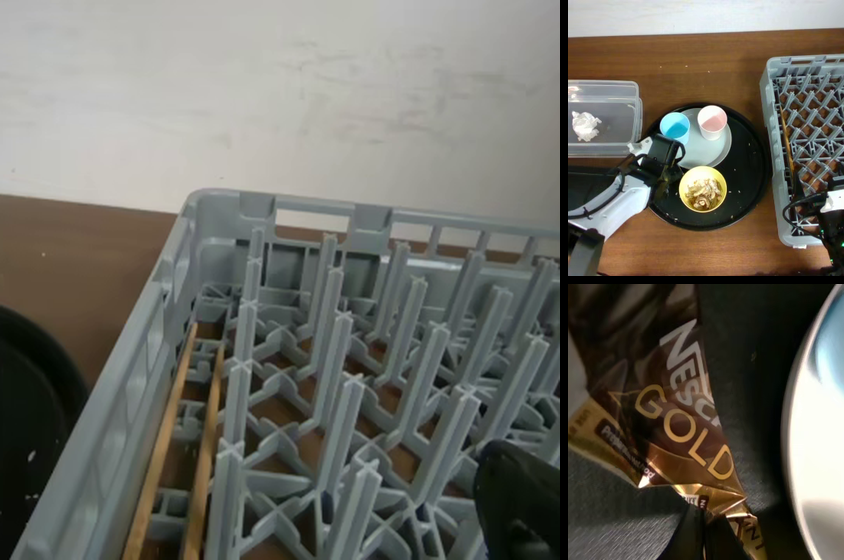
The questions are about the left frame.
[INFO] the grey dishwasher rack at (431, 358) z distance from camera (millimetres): 303
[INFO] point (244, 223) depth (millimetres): 428
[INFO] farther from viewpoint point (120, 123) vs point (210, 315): point (120, 123)
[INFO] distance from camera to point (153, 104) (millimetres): 560
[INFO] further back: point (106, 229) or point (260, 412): point (106, 229)
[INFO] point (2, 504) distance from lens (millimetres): 252
